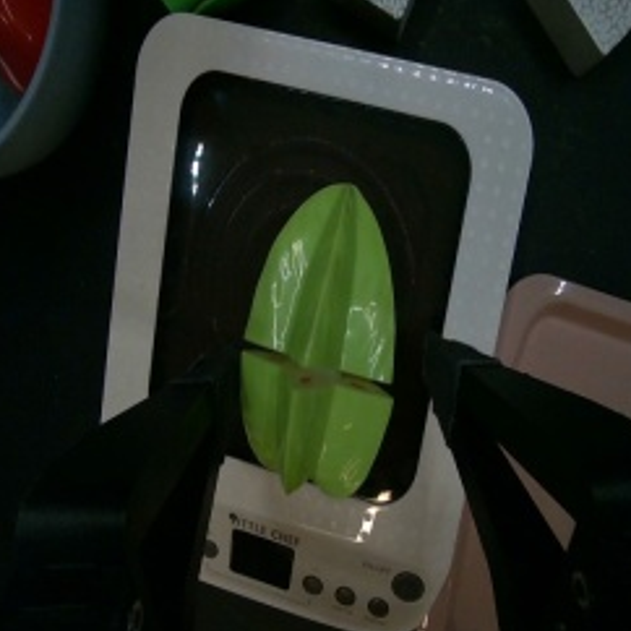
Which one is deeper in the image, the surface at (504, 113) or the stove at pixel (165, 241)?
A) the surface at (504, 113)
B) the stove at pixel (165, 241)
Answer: B
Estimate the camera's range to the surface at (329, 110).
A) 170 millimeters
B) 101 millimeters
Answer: A
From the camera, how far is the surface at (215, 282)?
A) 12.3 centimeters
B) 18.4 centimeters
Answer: B
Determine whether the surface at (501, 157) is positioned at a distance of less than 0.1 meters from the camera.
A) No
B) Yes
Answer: A
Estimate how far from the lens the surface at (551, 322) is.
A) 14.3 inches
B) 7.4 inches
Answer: B
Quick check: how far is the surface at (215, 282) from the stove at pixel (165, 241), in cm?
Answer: 2.6 centimeters
